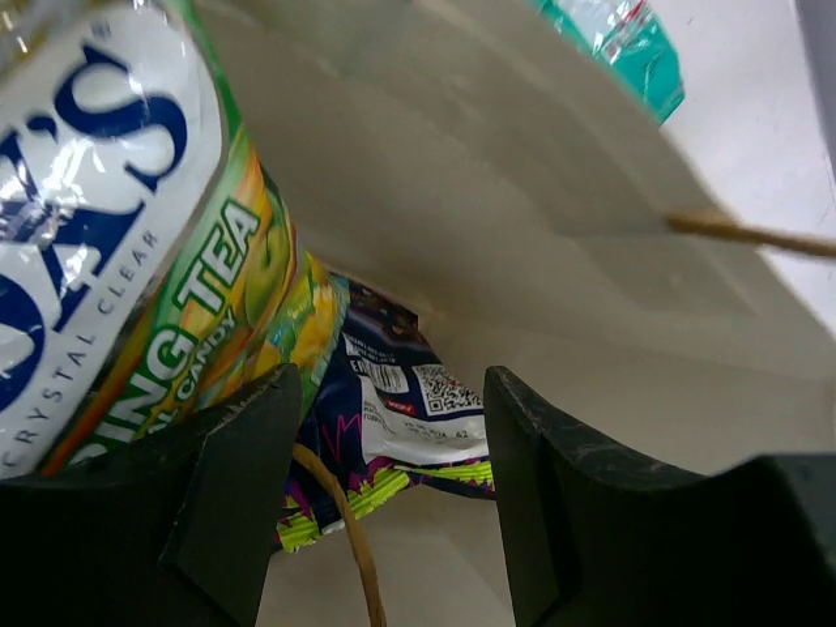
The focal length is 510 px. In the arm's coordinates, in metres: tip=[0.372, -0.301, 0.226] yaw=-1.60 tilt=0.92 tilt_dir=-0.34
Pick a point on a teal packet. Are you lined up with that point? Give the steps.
Teal packet: at (619, 33)
Going straight down, the gripper lands at: (288, 335)
Error right in the picture ≈ 0.233 m
Error up in the picture ≈ 0.220 m
Picture right, in the arm's axes = (cos(yaw), sin(yaw)) = (cos(-1.60), sin(-1.60)) = (-0.029, -1.000)
Picture up, in the arm's axes = (-sin(yaw), cos(yaw)) = (1.000, -0.029)
Move = error right × picture right + error up × picture up = 0.233 × (-0.029, -1.000) + 0.220 × (1.000, -0.029) = (0.213, -0.239) m
Goal = tip + move = (0.372, -0.301) + (0.213, -0.239) = (0.585, -0.540) m
Distance to move = √(0.213² + (-0.239)²) = 0.320 m
Lined up (within 0.02 m)? 0.320 ≥ 0.02, so no
